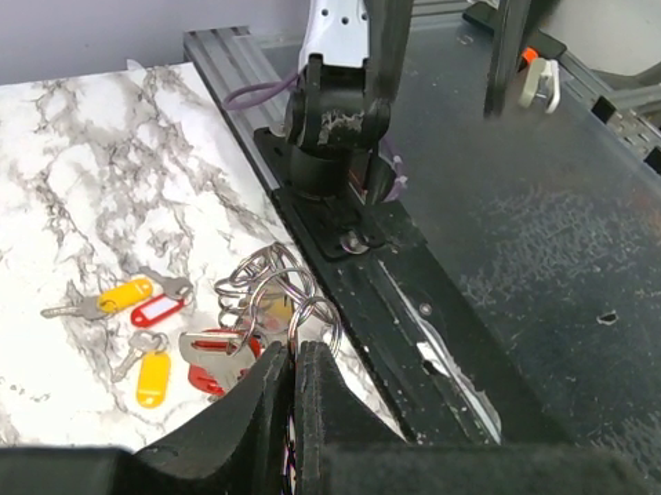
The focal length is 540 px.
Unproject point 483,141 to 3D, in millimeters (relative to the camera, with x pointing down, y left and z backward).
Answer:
(-134, -195, -703)

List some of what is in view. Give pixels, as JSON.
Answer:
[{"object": "keyring", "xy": [269, 287]}]

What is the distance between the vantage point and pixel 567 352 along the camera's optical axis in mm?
513

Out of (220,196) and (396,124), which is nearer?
(220,196)

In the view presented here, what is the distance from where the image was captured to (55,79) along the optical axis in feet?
2.23

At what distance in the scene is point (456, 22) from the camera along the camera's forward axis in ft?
2.94

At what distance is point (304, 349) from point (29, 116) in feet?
1.90

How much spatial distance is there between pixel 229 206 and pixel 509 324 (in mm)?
302

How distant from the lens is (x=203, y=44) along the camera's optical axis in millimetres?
728

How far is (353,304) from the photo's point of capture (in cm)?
50.4

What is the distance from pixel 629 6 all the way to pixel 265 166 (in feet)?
7.31

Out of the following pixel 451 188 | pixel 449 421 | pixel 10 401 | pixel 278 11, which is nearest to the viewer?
pixel 10 401

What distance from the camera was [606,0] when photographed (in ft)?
7.57

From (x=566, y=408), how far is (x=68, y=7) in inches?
26.69

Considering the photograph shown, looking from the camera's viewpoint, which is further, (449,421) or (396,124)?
(396,124)

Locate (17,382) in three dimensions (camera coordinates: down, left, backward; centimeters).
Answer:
(10.3, 23.9, -40.0)

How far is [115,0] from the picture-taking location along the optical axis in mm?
653

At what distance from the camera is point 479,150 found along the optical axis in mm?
689
